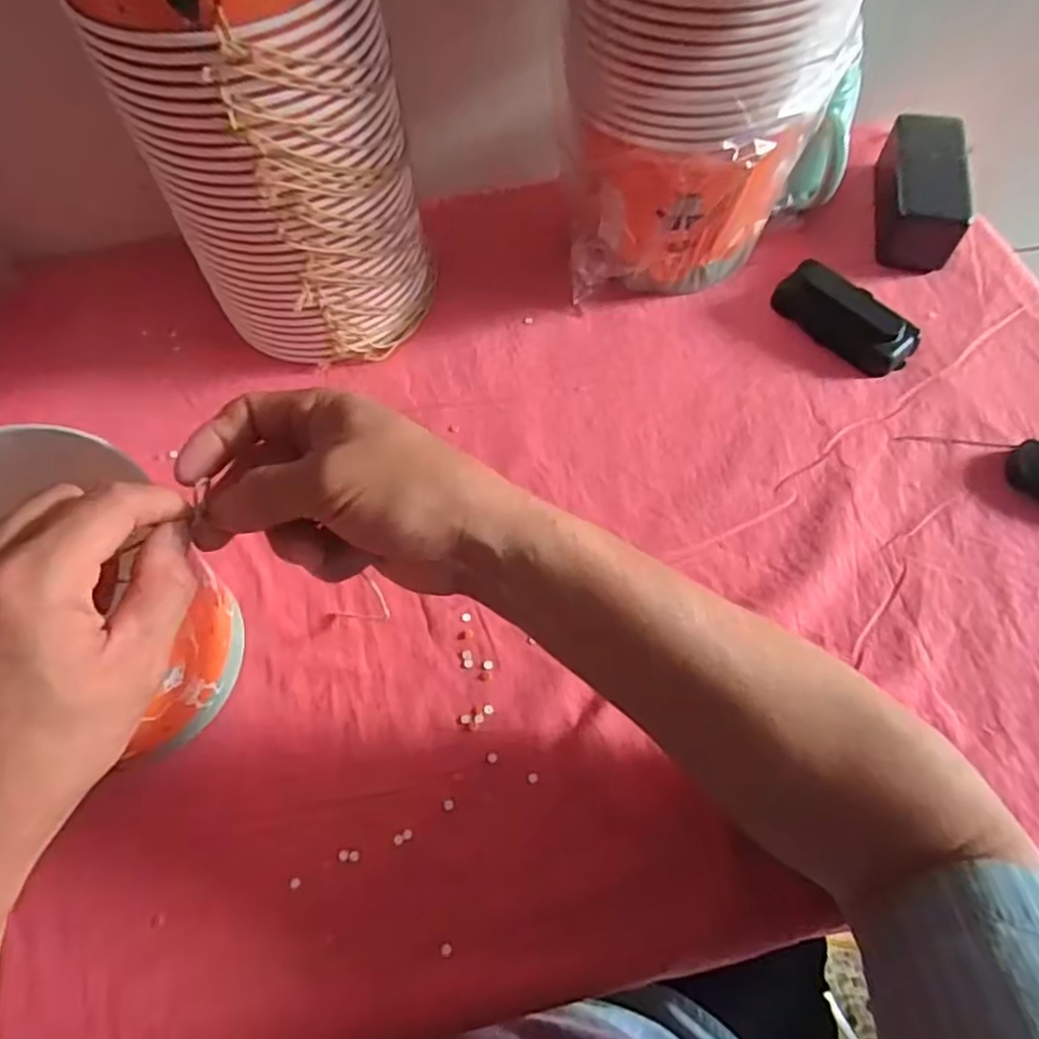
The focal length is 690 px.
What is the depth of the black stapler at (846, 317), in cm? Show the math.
Edge pixels: (785, 277), (905, 364)
True size ~ 11.1 cm
Size in pixels = sqrt((905 - 785)**2 + (364 - 277)**2) = 148 px
Depth = focal length * true size / size in pixels = 690 * 11.1 / 148 = 51.8 cm
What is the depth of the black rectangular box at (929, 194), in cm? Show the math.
Edge pixels: (922, 115), (922, 274)
True size ~ 12.9 cm
Size in pixels = 274 - 115 = 159 px
Depth = focal length * true size / size in pixels = 690 * 12.9 / 159 = 56.0 cm
